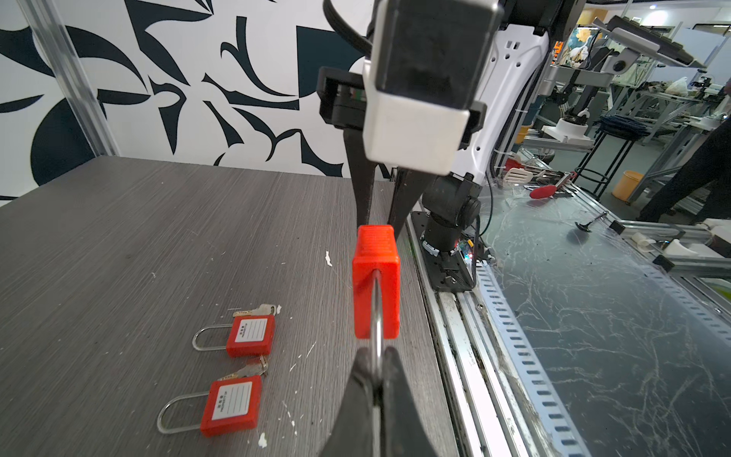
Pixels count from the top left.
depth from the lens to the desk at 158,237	0.42 metres
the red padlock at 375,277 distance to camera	0.10 metres
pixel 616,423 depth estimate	0.29 metres
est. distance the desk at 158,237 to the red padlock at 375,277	0.48 metres
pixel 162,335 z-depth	0.30 metres
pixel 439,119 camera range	0.08 metres
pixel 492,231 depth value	0.55 metres
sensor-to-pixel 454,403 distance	0.30 metres
